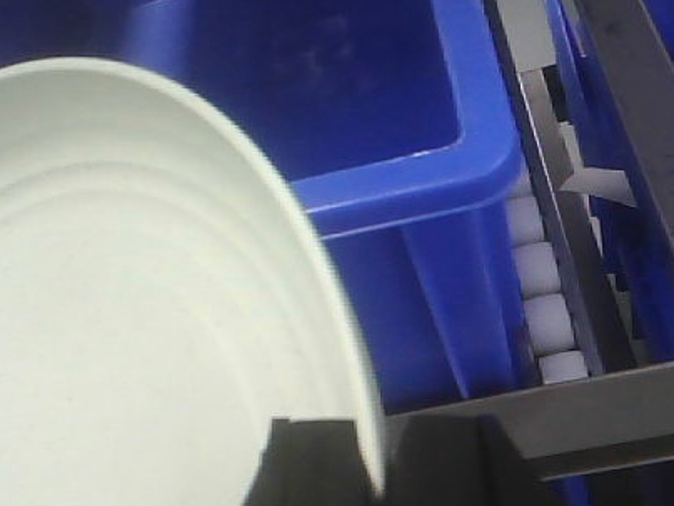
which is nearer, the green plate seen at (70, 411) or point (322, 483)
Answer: point (322, 483)
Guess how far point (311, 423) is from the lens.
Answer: 11.1 centimeters
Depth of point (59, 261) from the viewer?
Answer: 17.8 centimeters
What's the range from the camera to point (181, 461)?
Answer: 16.0 centimeters
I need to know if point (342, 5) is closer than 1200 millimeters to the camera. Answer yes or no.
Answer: yes
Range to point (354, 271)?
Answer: 30.2 centimeters
